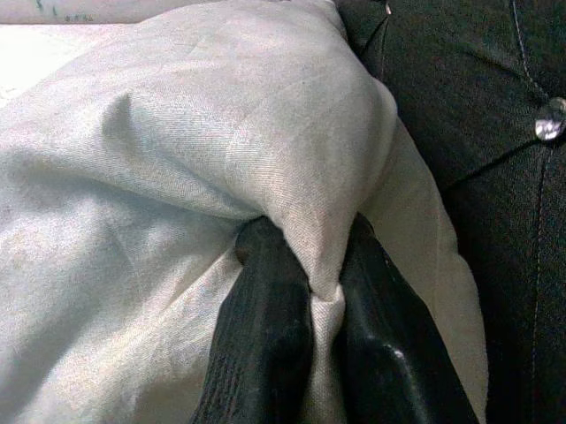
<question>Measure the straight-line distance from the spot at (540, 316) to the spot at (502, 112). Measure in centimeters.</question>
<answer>10.7 cm</answer>
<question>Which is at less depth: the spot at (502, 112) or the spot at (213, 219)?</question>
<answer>the spot at (213, 219)</answer>
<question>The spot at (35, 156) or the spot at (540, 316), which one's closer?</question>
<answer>the spot at (35, 156)</answer>
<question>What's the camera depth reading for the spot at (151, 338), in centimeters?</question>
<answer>8.6 cm</answer>
